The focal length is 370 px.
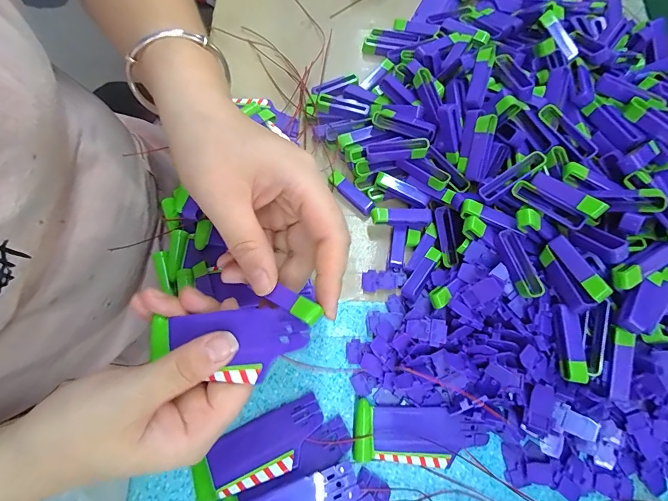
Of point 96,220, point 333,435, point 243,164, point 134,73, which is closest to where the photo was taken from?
point 243,164

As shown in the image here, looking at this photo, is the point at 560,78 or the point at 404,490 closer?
the point at 404,490

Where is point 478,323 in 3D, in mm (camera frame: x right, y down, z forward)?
(94, 47, 237)

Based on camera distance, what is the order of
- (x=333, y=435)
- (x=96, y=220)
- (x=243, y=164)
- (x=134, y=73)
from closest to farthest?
(x=243, y=164)
(x=134, y=73)
(x=333, y=435)
(x=96, y=220)

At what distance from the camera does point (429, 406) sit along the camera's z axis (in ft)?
0.81

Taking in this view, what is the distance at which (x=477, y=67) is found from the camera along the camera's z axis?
281 mm

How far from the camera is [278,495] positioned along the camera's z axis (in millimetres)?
223

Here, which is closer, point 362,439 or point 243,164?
point 243,164

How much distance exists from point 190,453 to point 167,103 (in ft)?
0.58

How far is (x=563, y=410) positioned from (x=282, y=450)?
0.18m

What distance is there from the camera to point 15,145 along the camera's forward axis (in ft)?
0.63

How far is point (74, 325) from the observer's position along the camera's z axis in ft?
0.89

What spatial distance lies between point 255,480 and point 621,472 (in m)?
0.24

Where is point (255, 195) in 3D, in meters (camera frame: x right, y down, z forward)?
(-0.041, -0.029, 0.190)

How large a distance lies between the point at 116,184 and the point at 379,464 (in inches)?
11.43

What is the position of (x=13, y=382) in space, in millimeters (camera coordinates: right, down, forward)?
(-229, 94, 261)

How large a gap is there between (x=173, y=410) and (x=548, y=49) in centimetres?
33.8

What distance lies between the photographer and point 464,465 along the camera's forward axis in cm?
24.5

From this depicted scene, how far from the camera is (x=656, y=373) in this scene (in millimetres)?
220

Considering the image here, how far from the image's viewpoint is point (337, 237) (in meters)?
0.18

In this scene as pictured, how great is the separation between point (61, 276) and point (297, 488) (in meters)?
0.22

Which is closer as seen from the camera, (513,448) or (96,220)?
(513,448)

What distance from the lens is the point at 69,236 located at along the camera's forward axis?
264mm
